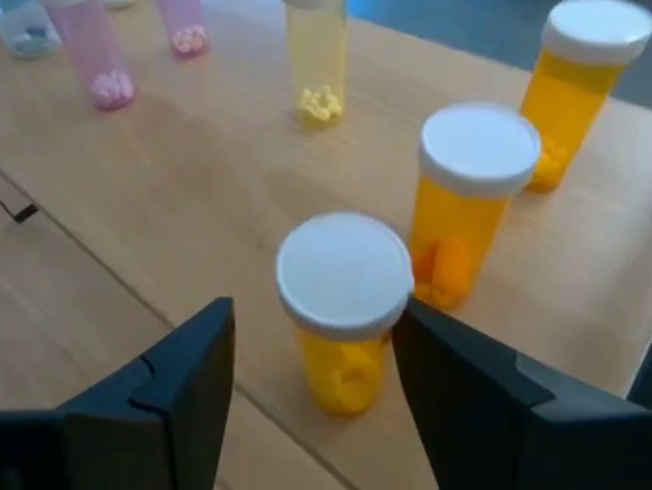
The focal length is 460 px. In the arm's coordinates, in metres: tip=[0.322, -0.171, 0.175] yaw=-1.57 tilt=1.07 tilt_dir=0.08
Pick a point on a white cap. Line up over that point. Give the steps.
White cap: at (342, 266)
Spot straight below the gripper: (320, 314)
Gap right in the picture ≈ 0.005 m
Gap up in the picture ≈ -0.002 m
Picture right, in the arm's axes = (cos(yaw), sin(yaw)) = (cos(-1.57), sin(-1.57)) = (0.001, -1.000)
Picture up, in the arm's axes = (-sin(yaw), cos(yaw)) = (1.000, 0.001)
Move = gap right * picture right + gap up * picture up = 0.005 * (0.001, -1.000) + (-0.002) * (1.000, 0.001) = (-0.002, -0.005) m
Target = tip + move = (0.322, -0.171) + (-0.002, -0.005) = (0.320, -0.176) m
Length of the move = sqrt((-0.002)^2 + (-0.005)^2) = 0.005 m
Already lined up (within 0.02 m)? 0.005 < 0.02, so yes
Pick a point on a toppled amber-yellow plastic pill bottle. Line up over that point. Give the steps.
Toppled amber-yellow plastic pill bottle: at (599, 28)
Spot straight below the gripper: (320, 314)
Gap right in the picture ≈ 0.084 m
Gap up in the picture ≈ 0.072 m
Picture right, in the arm's axes = (cos(yaw), sin(yaw)) = (cos(-1.57), sin(-1.57)) = (0.001, -1.000)
Picture up, in the arm's axes = (-sin(yaw), cos(yaw)) = (1.000, 0.001)
Move = gap right * picture right + gap up * picture up = 0.084 * (0.001, -1.000) + 0.072 * (1.000, 0.001) = (0.072, -0.084) m
Target = tip + move = (0.322, -0.171) + (0.072, -0.084) = (0.394, -0.255) m
Length of the move = sqrt(0.072^2 + (-0.084)^2) = 0.111 m
Already lined up (within 0.02 m)? 0.111 >= 0.02, so no
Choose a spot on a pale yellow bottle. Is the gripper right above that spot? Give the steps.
Pale yellow bottle: at (316, 92)
Spot straight below the gripper: (320, 314)
Gap right in the picture ≈ 0.004 m
Gap up in the picture ≈ 0.121 m
Picture right, in the arm's axes = (cos(yaw), sin(yaw)) = (cos(-1.57), sin(-1.57)) = (0.001, -1.000)
Picture up, in the arm's axes = (-sin(yaw), cos(yaw)) = (1.000, 0.001)
Move = gap right * picture right + gap up * picture up = 0.004 * (0.001, -1.000) + 0.121 * (1.000, 0.001) = (0.121, -0.004) m
Target = tip + move = (0.322, -0.171) + (0.121, -0.004) = (0.443, -0.175) m
Length of the move = sqrt(0.121^2 + (-0.004)^2) = 0.121 m
Lined up (within 0.02 m)? 0.121 >= 0.02, so no
